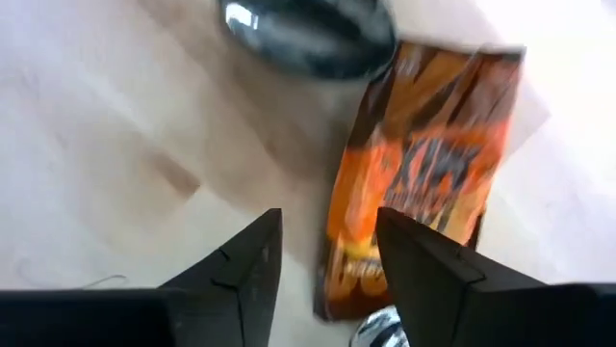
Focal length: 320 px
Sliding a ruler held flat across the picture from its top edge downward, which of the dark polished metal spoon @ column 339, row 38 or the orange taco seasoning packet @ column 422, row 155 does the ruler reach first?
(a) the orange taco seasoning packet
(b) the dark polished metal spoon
b
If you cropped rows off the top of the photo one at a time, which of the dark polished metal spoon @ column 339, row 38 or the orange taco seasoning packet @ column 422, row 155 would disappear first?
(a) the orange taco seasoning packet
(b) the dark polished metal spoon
b
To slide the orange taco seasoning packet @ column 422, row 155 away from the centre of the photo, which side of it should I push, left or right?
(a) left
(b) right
a
